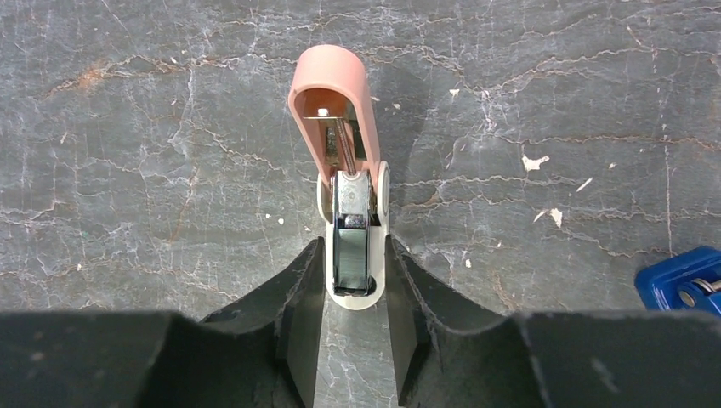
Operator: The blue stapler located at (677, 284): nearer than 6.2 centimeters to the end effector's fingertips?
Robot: no
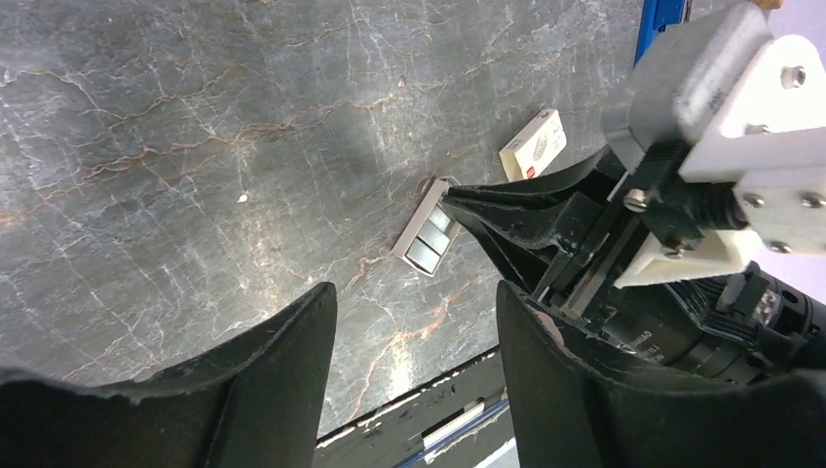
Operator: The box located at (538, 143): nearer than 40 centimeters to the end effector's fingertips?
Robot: yes
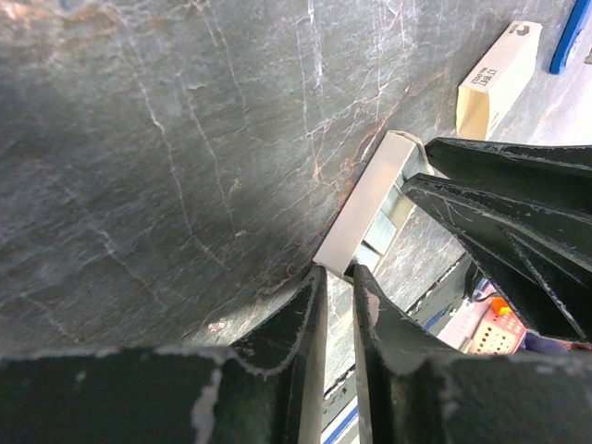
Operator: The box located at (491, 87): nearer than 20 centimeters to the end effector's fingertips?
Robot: yes
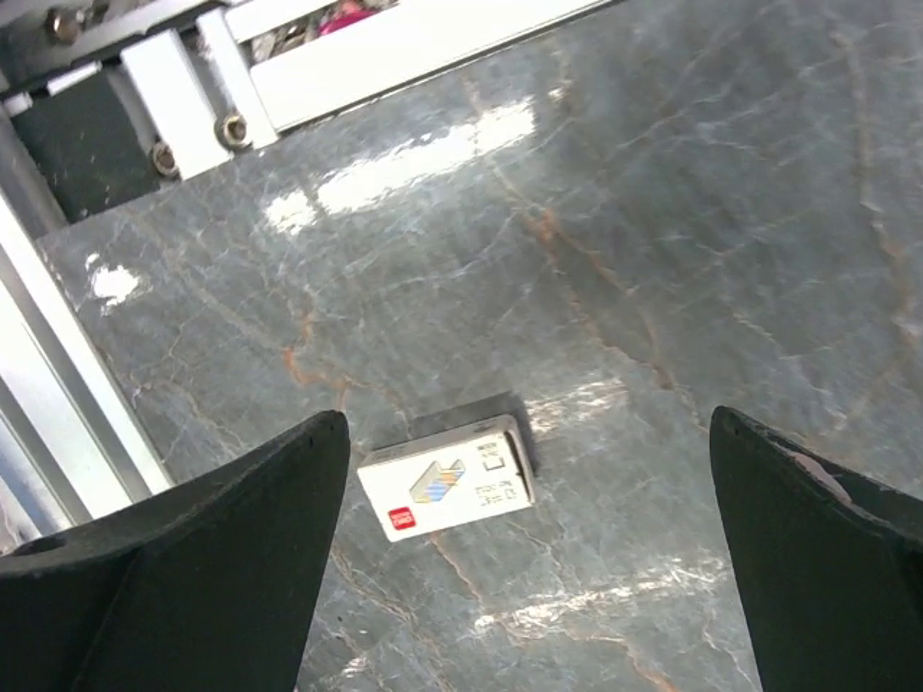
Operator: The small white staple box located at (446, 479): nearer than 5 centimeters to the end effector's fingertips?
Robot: no
